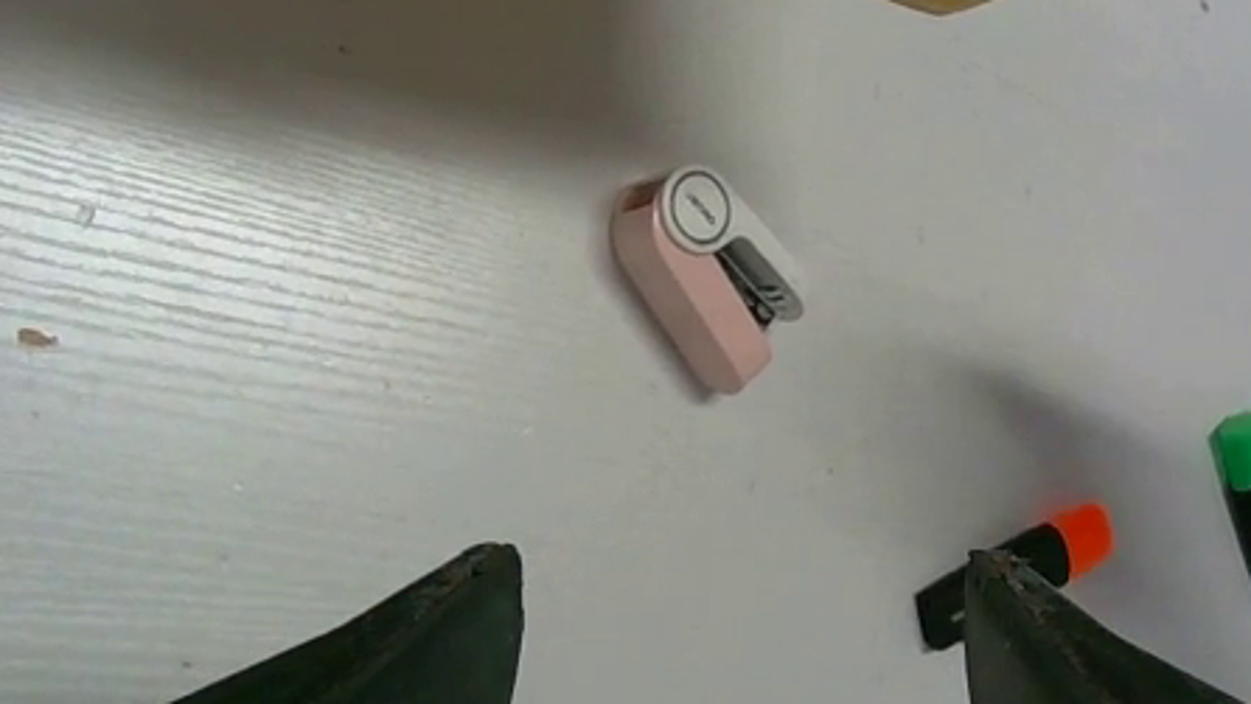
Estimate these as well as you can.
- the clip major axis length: 0.06 metres
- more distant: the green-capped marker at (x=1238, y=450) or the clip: the green-capped marker
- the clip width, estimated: 0.04 metres
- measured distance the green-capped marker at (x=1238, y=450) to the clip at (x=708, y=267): 0.34 metres
